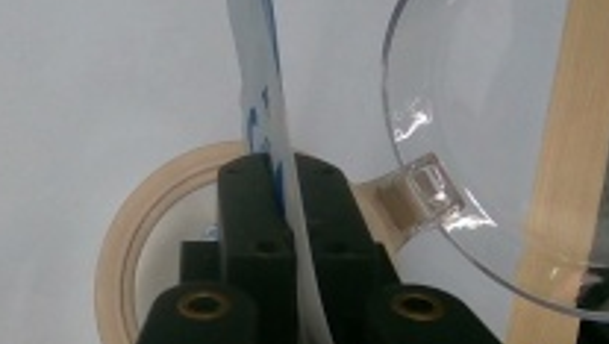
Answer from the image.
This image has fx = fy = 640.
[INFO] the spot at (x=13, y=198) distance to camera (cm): 23.8
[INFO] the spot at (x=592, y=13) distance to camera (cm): 34.6
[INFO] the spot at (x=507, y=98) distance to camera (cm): 30.6
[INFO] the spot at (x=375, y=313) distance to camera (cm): 7.7
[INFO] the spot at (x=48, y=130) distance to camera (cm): 24.8
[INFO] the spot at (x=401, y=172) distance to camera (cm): 16.4
